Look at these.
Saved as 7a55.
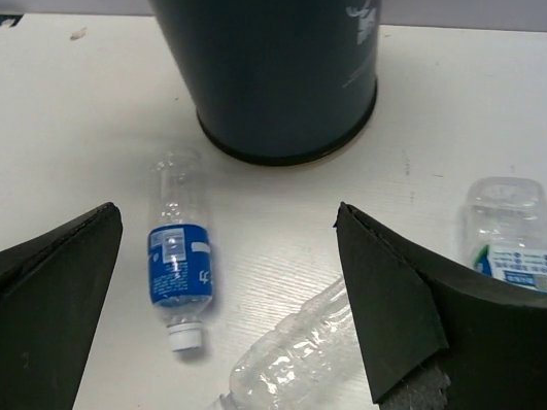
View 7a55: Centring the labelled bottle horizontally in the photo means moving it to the right.
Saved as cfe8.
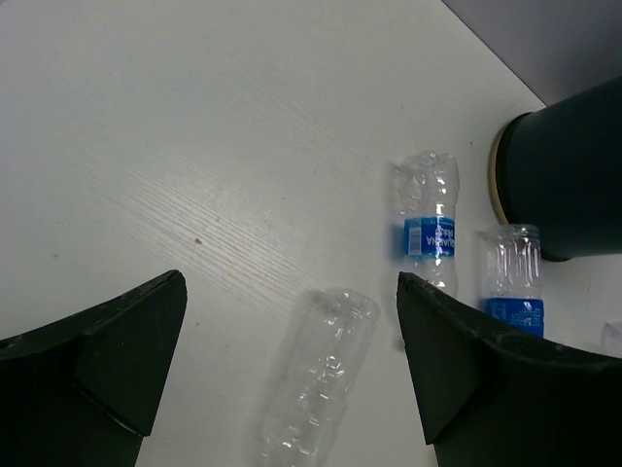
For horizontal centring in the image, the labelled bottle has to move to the left.
